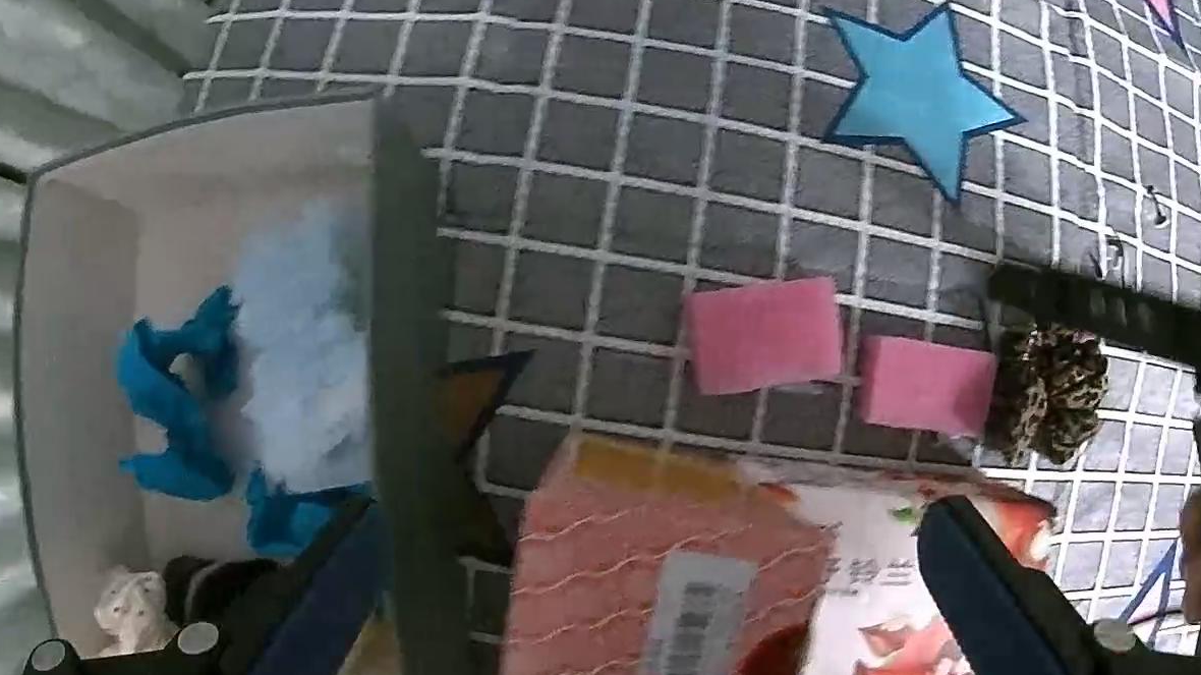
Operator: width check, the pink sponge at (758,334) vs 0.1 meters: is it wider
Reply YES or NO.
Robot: NO
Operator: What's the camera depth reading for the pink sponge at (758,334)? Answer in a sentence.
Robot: Along the camera's viewing axis, the pink sponge at (758,334) is 0.280 meters out.
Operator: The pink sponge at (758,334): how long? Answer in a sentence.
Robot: The actual length of the pink sponge at (758,334) is close to 0.071 meters.
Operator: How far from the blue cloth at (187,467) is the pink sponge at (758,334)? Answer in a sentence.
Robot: The 3D distance between the pink sponge at (758,334) and the blue cloth at (187,467) comes to 0.275 meters.
